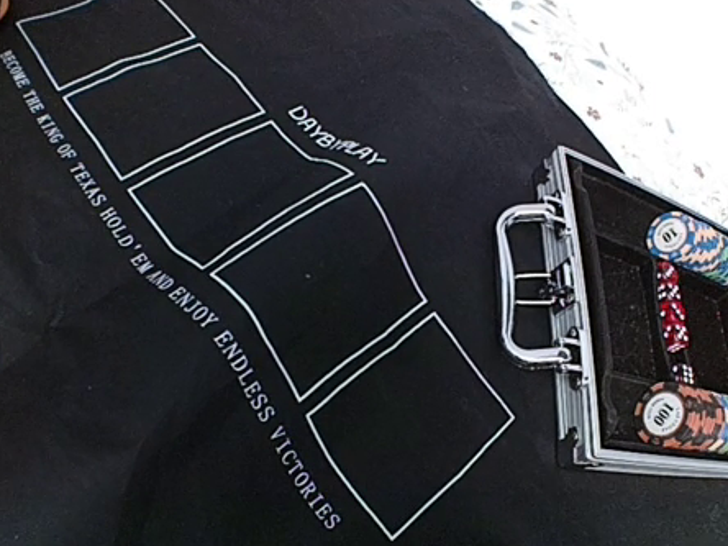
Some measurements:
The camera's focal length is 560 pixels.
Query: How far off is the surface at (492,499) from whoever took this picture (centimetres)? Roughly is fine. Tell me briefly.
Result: Estimated at 25 centimetres.
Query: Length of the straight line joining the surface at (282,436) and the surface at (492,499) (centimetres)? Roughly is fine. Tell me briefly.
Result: 11 centimetres
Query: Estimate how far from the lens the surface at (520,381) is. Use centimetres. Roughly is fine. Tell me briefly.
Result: Looks like 29 centimetres.
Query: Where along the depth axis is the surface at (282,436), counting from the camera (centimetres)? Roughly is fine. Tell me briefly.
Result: Somewhere near 23 centimetres.
